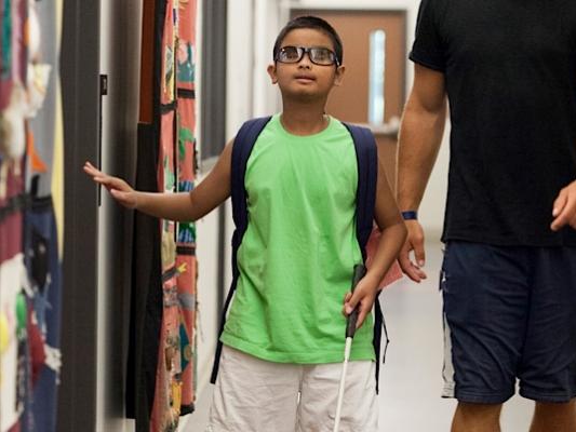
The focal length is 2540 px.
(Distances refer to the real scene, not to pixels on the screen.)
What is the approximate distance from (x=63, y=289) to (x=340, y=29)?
2019cm

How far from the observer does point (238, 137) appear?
16.7ft

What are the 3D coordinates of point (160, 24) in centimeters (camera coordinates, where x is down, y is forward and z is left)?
(-45, 590, 30)

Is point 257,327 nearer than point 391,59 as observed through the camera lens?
Yes

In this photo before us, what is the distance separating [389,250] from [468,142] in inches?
17.9

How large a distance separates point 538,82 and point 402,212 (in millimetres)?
584

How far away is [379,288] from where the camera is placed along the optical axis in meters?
5.11

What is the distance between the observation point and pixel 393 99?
25.1 metres

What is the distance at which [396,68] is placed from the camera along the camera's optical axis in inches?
987

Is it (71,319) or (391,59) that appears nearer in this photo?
(71,319)

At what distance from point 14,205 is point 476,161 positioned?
210cm

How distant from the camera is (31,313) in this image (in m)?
3.72

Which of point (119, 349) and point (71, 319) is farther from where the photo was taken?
point (119, 349)

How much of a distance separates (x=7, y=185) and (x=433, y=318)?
10.8 meters

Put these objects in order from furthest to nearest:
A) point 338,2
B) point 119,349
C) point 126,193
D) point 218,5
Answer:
point 338,2 > point 218,5 > point 119,349 > point 126,193

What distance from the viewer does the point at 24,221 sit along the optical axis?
3.65 meters

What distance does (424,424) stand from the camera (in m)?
8.82

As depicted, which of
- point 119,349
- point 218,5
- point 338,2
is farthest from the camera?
point 338,2

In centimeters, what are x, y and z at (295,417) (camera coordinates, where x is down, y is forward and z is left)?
(40, 507, -2)

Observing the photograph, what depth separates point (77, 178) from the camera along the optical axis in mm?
5007

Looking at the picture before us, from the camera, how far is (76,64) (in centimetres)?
482

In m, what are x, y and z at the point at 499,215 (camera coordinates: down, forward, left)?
(0.00, 5.39, -0.45)

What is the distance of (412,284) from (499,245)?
12.1 meters
